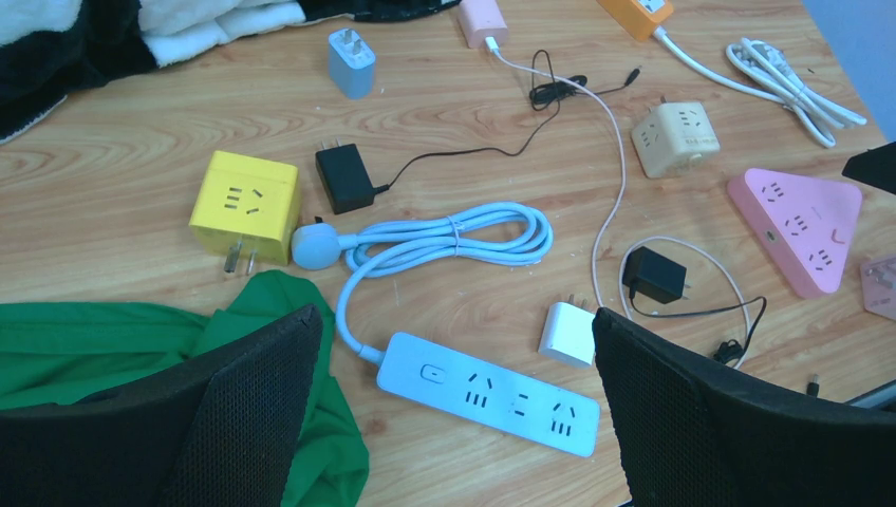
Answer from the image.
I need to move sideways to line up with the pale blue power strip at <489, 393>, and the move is 0.024 metres right.
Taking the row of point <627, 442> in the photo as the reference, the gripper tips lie above it.
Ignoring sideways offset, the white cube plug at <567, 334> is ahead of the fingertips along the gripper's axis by 0.111 metres.
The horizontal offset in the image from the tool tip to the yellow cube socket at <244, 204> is 0.145 metres left.
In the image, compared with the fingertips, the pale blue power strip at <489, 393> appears lower.
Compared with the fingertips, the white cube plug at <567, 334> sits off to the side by 0.089 metres right.
